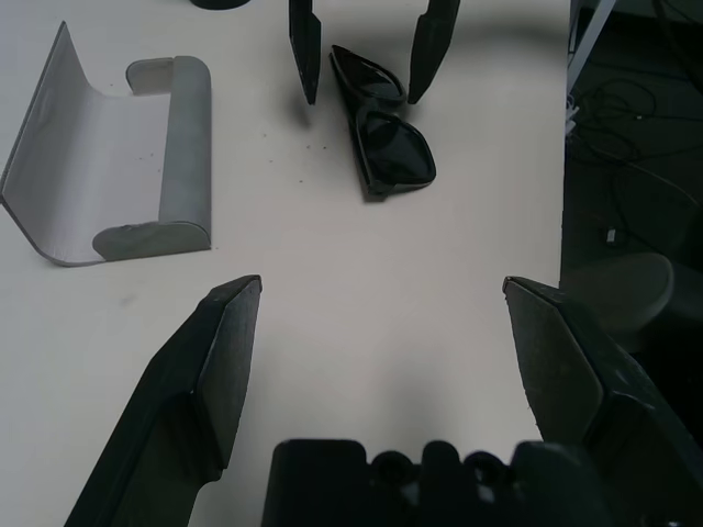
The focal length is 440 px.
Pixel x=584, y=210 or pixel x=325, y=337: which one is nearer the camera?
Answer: pixel x=325, y=337
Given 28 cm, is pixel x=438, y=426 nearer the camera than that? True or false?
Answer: true
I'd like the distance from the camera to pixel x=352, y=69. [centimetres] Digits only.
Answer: 31.0
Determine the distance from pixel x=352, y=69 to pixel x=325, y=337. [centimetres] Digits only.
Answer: 20.5
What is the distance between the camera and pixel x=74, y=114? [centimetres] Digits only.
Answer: 26.4
